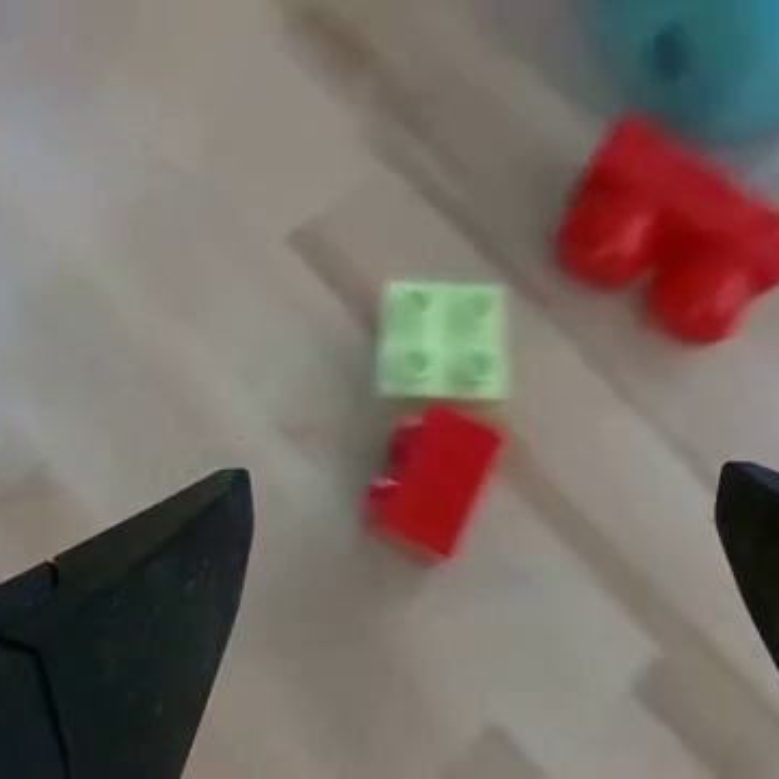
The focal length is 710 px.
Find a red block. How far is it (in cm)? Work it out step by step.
Location: (423, 498)
Edges: (403, 539), (461, 414)
Apparent size = sqrt((461 - 403)^2 + (539 - 414)^2) = 138 px
Real size ≈ 3.1 cm
Distance from the camera = focal length * real size / apparent size = 710 * 3.1 / 138 = 15.9 cm
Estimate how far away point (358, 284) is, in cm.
20.6
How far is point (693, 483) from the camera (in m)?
0.201
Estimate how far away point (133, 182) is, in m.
0.206
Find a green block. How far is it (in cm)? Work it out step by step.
Location: (442, 349)
Edges: (382, 339), (505, 343)
Apparent size = sqrt((505 - 382)^2 + (343 - 339)^2) = 123 px
Real size ≈ 3.2 cm
Distance from the camera = focal length * real size / apparent size = 710 * 3.2 / 123 = 18.5 cm
